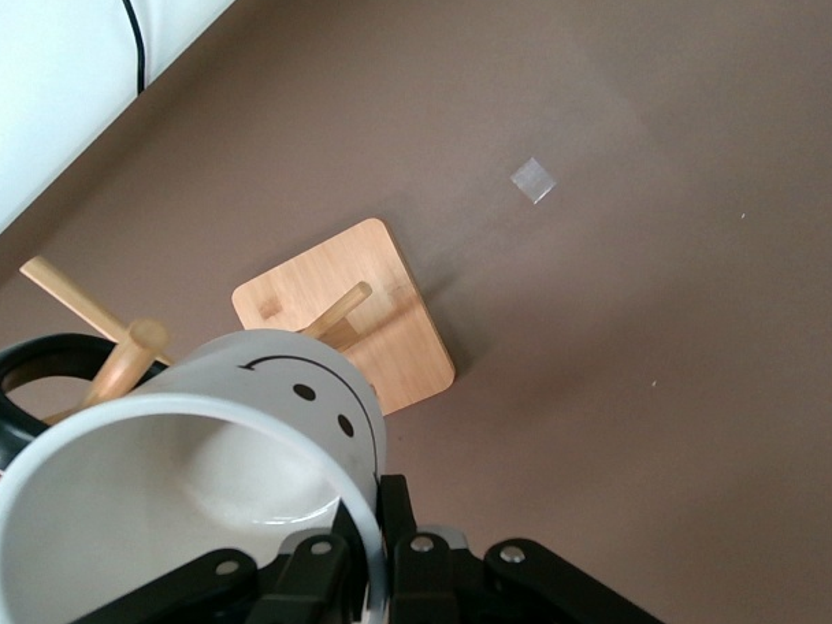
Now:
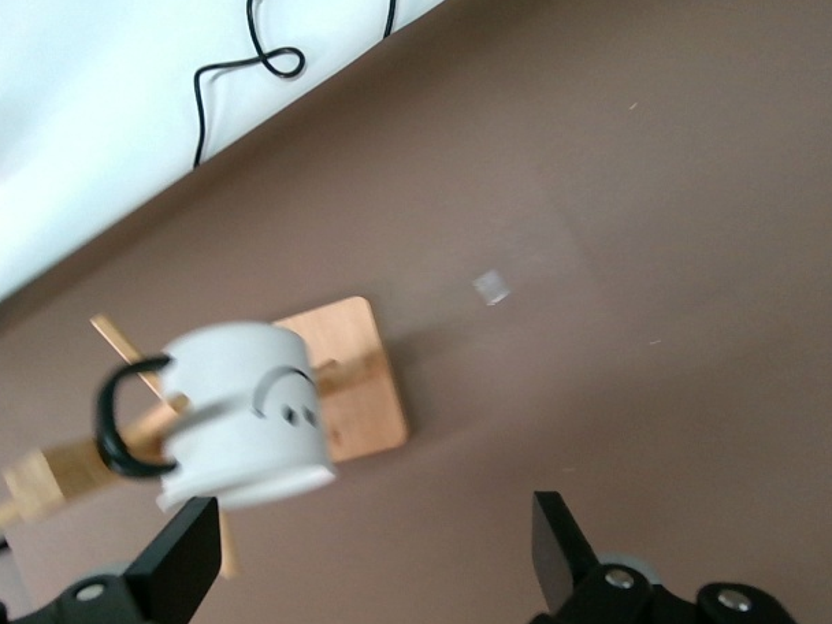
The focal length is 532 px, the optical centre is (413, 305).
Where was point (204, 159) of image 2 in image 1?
[150, 80]
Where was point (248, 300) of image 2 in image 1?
[237, 245]
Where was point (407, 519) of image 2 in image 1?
[470, 468]
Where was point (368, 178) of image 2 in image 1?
[360, 70]
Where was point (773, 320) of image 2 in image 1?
out of view
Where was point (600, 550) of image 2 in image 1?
[701, 467]
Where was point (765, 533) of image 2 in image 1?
out of view
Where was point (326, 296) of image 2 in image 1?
[332, 224]
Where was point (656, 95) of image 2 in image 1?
out of view
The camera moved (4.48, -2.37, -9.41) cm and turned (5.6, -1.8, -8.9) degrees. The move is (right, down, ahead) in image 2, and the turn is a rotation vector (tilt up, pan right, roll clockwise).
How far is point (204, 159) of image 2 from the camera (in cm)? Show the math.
Same point in image 1: (150, 80)
Lens distortion: small
Without the rotation = (150, 80) rotated by (-5.6, 1.8, 8.9) degrees = (212, 107)
Parallax in y = 107 − 159 = -52 px
Pixels from centre = 107 − 305 = -198 px
Depth = (focal length × move down − pixels from centre × move ahead) / parallax = (532 × (-2.37) − (-198) × (-9.41)) / (-52) = (-1260.84 − 1863.18) / (-52) = -3124.02 / (-52) = 60.1 cm
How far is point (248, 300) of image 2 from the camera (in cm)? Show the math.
Same point in image 1: (237, 245)
Lens distortion: small
Without the rotation = (237, 245) rotated by (-5.6, 1.8, 8.9) degrees = (264, 273)
Parallax in y = 273 − 300 = -27 px
Pixels from centre = 273 − 305 = -32 px
Depth = (focal length × move down − pixels from centre × move ahead) / parallax = (532 × (-2.37) − (-32) × (-9.41)) / (-27) = (-1260.84 − 301.12) / (-27) = -1561.96 / (-27) = 57.9 cm
